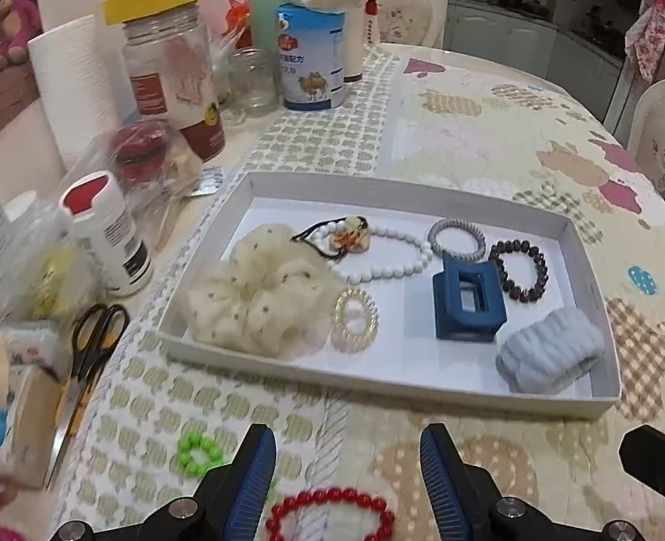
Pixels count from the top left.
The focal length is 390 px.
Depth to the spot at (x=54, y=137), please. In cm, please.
~35.9 cm

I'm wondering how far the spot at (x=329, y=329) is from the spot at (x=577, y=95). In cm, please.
~301.6 cm

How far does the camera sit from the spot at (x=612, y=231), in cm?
~38.5 cm

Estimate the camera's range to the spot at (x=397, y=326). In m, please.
~0.290 m

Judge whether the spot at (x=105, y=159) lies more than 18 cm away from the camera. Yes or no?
Yes

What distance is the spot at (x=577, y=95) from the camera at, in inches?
~89.1 in

